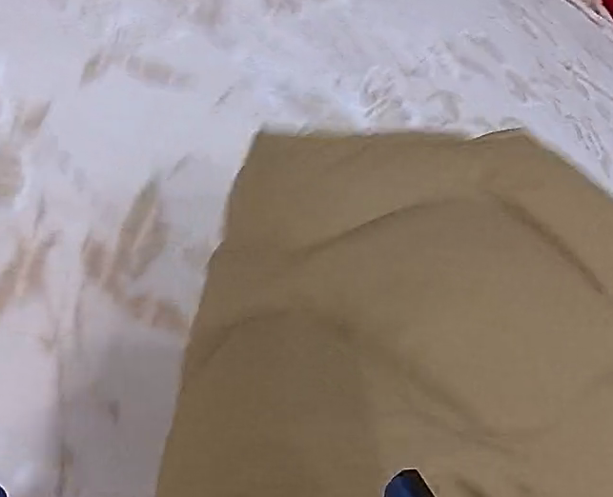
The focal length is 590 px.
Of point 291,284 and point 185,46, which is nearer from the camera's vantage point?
point 291,284

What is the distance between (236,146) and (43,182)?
110 mm

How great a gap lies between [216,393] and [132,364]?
0.297ft

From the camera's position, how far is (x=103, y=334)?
21.9cm

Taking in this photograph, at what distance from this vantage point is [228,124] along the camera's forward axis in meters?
0.33

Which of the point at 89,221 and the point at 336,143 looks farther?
the point at 89,221

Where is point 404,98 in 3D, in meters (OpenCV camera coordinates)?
(0.078, -0.116, 0.443)

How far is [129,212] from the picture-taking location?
0.26 metres

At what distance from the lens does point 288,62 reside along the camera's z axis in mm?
394

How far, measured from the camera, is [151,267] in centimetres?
24.8

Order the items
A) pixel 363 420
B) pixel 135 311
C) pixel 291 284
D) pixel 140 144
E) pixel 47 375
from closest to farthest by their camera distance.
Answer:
pixel 363 420, pixel 291 284, pixel 47 375, pixel 135 311, pixel 140 144

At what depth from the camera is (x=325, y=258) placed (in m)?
0.17

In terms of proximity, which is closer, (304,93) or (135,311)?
(135,311)

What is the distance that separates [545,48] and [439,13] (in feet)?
0.87

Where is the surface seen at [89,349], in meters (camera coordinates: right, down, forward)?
(-0.082, 0.038, 0.212)

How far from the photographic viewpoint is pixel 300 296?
162 millimetres

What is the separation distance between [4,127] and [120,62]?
0.292 feet

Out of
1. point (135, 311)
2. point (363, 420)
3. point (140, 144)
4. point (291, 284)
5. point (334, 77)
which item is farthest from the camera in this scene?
point (334, 77)

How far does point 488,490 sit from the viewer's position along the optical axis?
13.6 cm

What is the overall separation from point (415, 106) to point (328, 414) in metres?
0.35

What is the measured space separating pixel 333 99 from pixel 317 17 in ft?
0.36

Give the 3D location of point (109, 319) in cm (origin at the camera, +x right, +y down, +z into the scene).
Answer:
(-7.8, 2.7, 22.4)

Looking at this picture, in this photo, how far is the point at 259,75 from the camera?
0.37 meters
